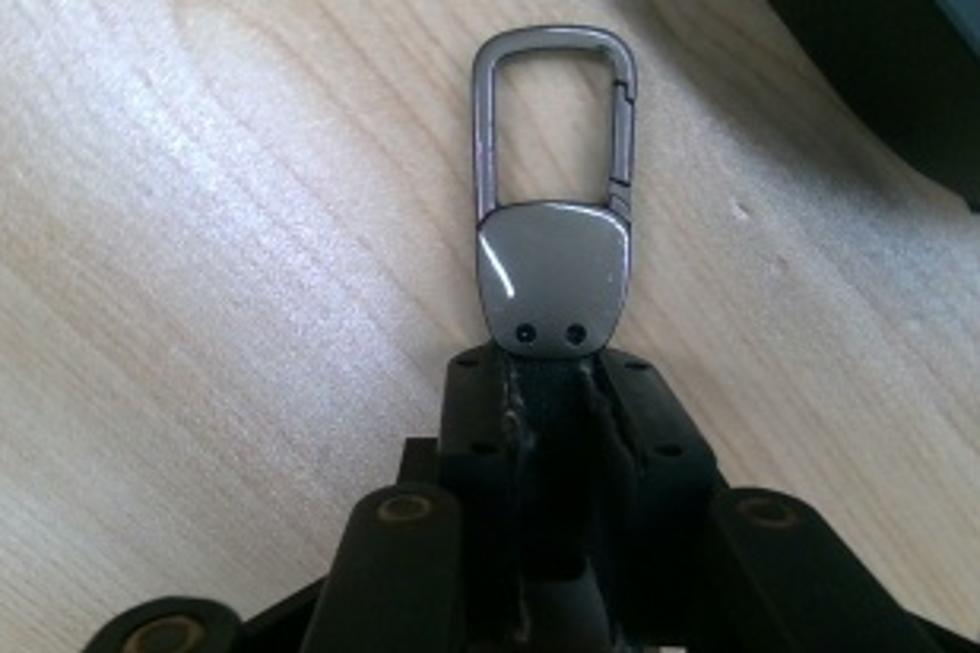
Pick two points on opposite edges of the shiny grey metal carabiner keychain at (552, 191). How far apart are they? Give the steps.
True size ≈ 2.0 cm
Opposite edges: (477, 191), (629, 191)
Size in the image = 629 - 477 = 152 px
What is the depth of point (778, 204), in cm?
9.7
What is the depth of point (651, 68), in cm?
9.2
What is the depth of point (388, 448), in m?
0.11
